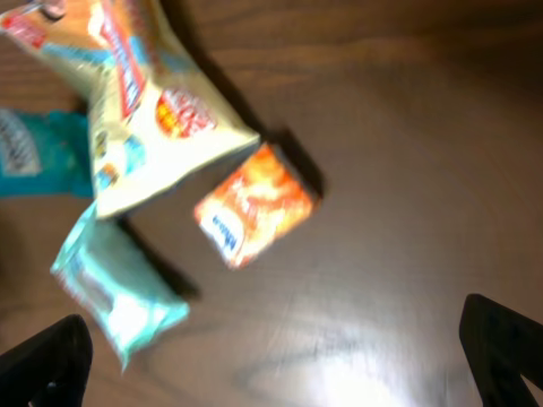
<question>Moving sideways at a steady speed, the yellow snack bag at (167,126) would exit the picture slowest by heading which way, left or right?</question>
<answer>right</answer>
<question>To put the yellow snack bag at (167,126) at the image centre by turning the camera, should the camera turn left or right?</question>
<answer>left</answer>
